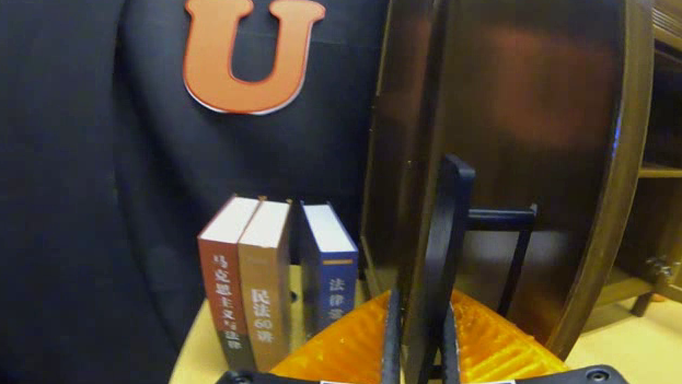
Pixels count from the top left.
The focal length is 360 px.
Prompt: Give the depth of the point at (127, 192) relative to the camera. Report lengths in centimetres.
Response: The point at (127, 192) appears at a camera distance of 70.2 centimetres.

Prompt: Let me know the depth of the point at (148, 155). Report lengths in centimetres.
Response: Along the camera's viewing axis, the point at (148, 155) is 69.7 centimetres out.

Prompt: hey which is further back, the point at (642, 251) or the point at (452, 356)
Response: Between the point at (642, 251) and the point at (452, 356), the object deeper in the scene is the point at (642, 251).

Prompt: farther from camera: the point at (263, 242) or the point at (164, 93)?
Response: Of the point at (263, 242) and the point at (164, 93), the one with the larger depth is the point at (164, 93).

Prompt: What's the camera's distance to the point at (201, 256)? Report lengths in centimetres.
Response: In this image, the depth of the point at (201, 256) is roughly 31.3 centimetres.

